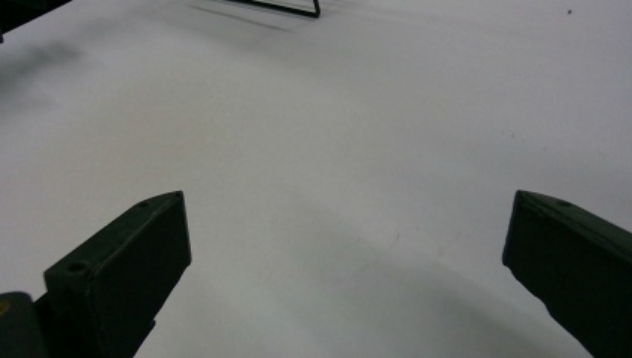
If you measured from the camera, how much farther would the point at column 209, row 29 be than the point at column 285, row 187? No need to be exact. 6 in
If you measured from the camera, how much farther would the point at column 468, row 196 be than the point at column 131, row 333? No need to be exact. 3 in
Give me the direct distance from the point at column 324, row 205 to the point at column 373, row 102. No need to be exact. 3 in
